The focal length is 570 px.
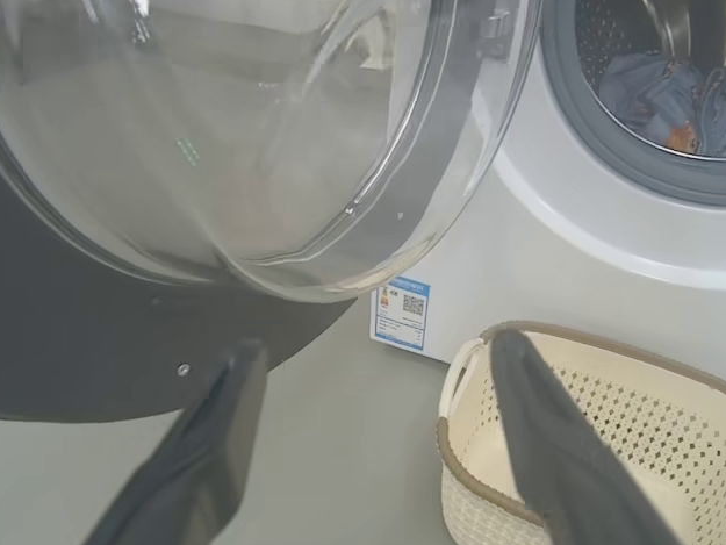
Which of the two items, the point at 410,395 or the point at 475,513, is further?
the point at 410,395

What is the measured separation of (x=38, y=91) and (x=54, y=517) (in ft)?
1.597

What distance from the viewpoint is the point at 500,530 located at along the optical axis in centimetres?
44.1

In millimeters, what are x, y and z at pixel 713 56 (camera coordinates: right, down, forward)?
(436, -268, 666)

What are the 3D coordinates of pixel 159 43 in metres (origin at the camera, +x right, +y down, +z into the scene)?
(-0.081, -0.090, 0.224)

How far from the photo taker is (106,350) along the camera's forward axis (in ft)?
0.889

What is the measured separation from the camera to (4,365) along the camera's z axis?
0.235 metres

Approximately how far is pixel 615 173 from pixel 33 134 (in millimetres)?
445

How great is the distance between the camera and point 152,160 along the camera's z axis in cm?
24.5

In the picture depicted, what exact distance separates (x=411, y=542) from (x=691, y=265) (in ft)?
1.188

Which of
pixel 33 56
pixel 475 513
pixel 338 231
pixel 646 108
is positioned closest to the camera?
pixel 33 56

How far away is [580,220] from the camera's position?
1.708ft

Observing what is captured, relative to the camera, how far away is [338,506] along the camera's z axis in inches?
22.09

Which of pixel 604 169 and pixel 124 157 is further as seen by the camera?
pixel 604 169

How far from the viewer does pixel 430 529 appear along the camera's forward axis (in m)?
0.545

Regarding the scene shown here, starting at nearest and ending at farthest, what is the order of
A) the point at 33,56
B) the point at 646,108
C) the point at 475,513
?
1. the point at 33,56
2. the point at 475,513
3. the point at 646,108

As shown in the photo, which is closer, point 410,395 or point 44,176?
point 44,176

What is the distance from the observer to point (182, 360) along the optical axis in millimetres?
315

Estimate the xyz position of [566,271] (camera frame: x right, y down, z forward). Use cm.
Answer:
(19.6, 0.0, 54.1)

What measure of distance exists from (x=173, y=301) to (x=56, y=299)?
2.36 inches

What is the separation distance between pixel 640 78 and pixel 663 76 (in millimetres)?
24

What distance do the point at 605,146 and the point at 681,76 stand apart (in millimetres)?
202

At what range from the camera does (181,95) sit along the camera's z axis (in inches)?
9.53
